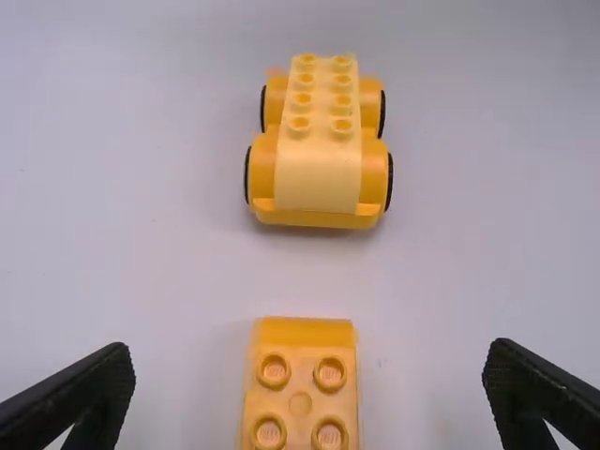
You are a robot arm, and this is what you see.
farther from camera (the car at (x=319, y=144) vs the studded block at (x=300, y=398)): The car.
the spot at pixel (x=88, y=97) distance to camera: 22.0 centimeters.
far object the spot at pixel (x=203, y=228) vs the spot at pixel (x=503, y=308): The spot at pixel (x=203, y=228).
the spot at pixel (x=350, y=318) depth value: 13.9 centimeters.
proximity winner the spot at pixel (x=107, y=95) vs the spot at pixel (x=465, y=433): The spot at pixel (x=465, y=433).
Euclidean the spot at pixel (x=465, y=433)–the car at (x=319, y=144): 10.9 centimeters.
